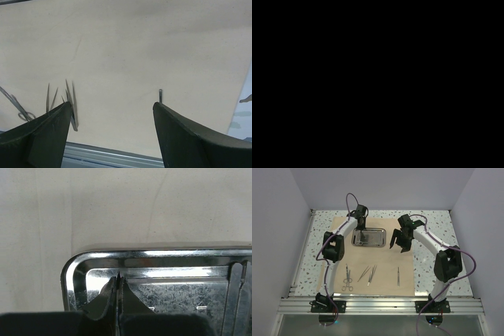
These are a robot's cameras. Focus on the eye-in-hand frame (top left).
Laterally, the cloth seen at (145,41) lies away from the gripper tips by 1.6 in right.
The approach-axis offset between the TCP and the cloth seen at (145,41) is 3.7 in.
